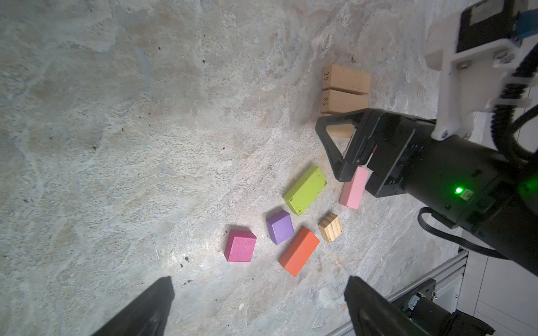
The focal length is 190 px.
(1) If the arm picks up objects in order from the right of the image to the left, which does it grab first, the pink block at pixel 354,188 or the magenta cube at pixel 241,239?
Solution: The pink block
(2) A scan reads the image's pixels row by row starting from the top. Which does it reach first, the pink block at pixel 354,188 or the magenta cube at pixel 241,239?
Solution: The pink block
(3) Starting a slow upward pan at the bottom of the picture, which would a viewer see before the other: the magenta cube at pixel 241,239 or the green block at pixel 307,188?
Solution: The magenta cube
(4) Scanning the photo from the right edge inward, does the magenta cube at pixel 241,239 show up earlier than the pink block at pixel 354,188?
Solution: No
